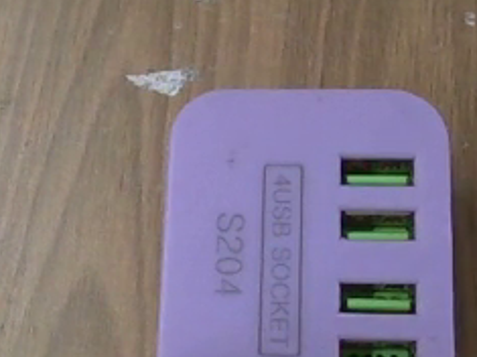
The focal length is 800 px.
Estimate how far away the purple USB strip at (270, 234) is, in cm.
13.4
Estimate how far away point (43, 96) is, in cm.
17.6
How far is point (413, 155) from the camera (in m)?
0.137
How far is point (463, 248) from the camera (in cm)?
16.2
